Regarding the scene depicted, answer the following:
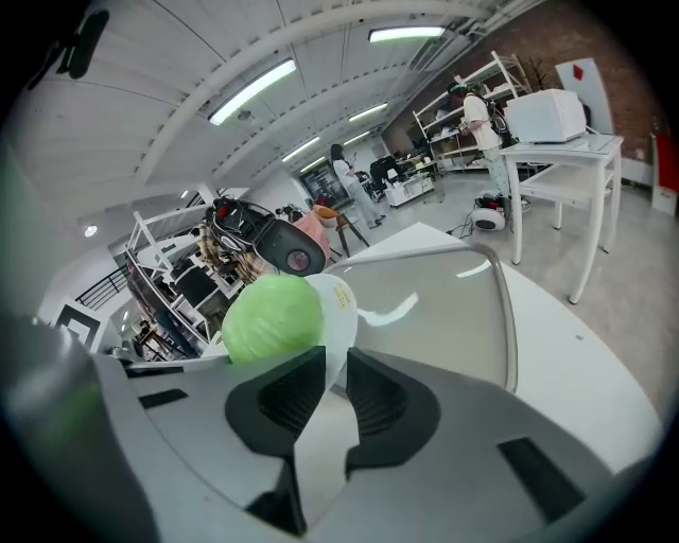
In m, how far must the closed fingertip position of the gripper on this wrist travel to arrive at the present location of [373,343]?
0.101

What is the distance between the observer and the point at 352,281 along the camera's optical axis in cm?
32.1

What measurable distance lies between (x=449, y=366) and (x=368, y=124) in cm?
650.9

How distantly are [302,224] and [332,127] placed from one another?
4041mm

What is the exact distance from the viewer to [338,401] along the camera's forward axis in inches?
5.62

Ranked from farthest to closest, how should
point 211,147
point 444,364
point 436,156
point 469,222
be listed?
1. point 436,156
2. point 211,147
3. point 469,222
4. point 444,364

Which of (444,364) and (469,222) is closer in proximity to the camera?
(444,364)

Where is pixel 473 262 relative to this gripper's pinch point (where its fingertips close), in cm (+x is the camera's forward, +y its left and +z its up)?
(8.3, -20.2, 6.1)

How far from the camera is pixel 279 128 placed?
259.9 centimetres

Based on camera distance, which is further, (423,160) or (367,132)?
(367,132)

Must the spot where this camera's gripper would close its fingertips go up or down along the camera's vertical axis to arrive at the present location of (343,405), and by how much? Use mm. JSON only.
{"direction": "down", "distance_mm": 92}

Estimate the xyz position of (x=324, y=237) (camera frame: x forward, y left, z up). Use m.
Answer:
(2.238, 0.202, 0.438)

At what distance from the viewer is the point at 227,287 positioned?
71.42 inches

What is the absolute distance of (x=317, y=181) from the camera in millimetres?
4974

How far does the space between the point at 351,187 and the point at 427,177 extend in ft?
5.652

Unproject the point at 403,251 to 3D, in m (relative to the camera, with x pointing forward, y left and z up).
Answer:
(0.309, -0.132, 0.032)

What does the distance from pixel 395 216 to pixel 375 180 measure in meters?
2.231

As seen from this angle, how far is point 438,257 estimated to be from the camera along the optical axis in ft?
0.790

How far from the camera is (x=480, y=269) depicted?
175 millimetres

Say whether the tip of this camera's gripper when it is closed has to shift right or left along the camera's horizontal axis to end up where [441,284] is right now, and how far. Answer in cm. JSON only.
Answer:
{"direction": "right", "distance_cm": 14.9}

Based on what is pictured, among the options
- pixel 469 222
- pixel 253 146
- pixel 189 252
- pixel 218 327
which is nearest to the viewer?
pixel 218 327

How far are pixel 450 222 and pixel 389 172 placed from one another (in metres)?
2.027

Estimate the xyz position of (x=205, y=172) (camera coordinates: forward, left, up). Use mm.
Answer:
(2537, 2870, 2064)

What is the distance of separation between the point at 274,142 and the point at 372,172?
2.825 metres

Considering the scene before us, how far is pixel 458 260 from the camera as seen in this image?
0.210m

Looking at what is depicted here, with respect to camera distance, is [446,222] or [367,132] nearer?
[446,222]

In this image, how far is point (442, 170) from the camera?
11.698 feet
